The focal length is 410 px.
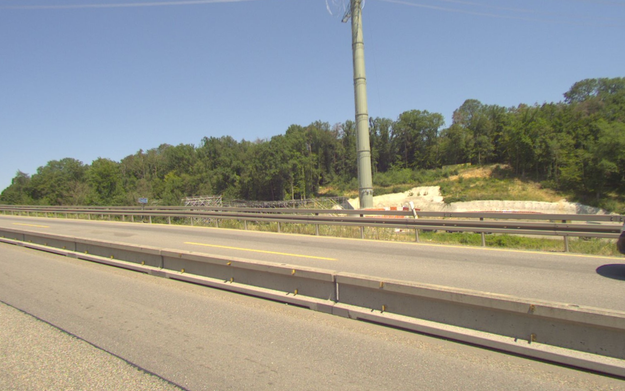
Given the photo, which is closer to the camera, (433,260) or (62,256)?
(433,260)

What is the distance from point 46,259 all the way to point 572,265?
11765mm

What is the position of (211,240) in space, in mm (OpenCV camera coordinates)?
(-3405, 1476, 13812)

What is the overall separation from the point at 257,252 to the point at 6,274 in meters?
5.46

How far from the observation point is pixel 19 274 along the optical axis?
26.2ft

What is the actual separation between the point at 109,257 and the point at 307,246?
5358 mm

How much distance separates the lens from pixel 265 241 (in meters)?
13.6

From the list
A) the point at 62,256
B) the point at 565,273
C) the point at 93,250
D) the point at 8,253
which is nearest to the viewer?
the point at 565,273

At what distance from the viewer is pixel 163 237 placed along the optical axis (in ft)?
50.3

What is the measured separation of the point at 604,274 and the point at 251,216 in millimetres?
12528

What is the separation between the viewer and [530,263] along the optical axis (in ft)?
28.6

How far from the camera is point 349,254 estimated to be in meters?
10.6

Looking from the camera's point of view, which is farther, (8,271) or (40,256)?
(40,256)

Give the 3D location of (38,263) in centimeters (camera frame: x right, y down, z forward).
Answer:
(-635, 153, 941)

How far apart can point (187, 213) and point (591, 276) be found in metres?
16.9

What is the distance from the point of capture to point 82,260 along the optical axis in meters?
9.76

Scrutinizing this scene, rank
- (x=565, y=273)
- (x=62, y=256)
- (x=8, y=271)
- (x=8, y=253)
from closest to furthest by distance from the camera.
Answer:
1. (x=565, y=273)
2. (x=8, y=271)
3. (x=62, y=256)
4. (x=8, y=253)

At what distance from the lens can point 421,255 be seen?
10.0 meters

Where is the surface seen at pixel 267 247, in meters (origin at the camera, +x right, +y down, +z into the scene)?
(-1.28, 1.44, 11.76)

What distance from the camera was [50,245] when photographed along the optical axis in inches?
444

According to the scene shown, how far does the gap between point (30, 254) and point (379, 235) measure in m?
11.0

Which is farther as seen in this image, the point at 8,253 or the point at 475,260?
the point at 8,253

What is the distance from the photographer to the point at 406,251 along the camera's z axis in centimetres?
1080
